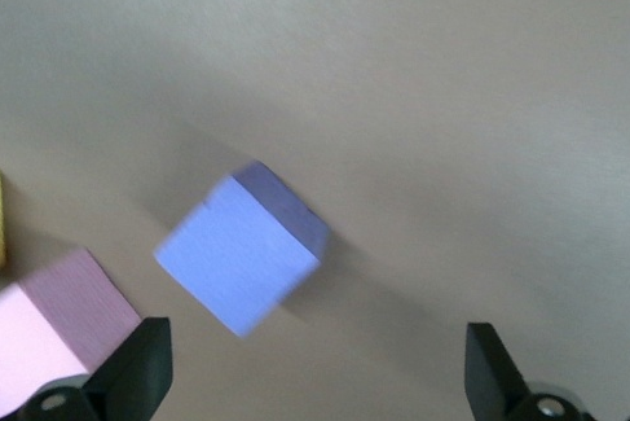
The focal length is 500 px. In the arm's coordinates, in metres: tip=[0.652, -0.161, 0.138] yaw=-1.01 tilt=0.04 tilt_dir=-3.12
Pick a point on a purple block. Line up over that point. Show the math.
Purple block: pixel (242, 250)
Where the gripper would land: (339, 231)
Gap right in the image: about -0.045 m
Gap up in the image: about 0.007 m, after correcting for the viewing angle (in raw pixels, the point is below the landing spot)
Image right, in the arm's axes = (cos(yaw), sin(yaw)) = (cos(-1.01), sin(-1.01)) = (0.532, -0.847)
Image up, in the arm's axes = (-sin(yaw), cos(yaw)) = (0.847, 0.532)
Move = gap right * image right + gap up * image up = -0.045 * (0.532, -0.847) + 0.007 * (0.847, 0.532) = (-0.018, 0.042) m
New position = tip + move = (0.652, -0.161) + (-0.018, 0.042) = (0.634, -0.119) m
Length of the move = sqrt((-0.018)^2 + 0.042^2) = 0.046 m
Lined up to begin with (within 0.02 m)? 0.046 >= 0.02, so no
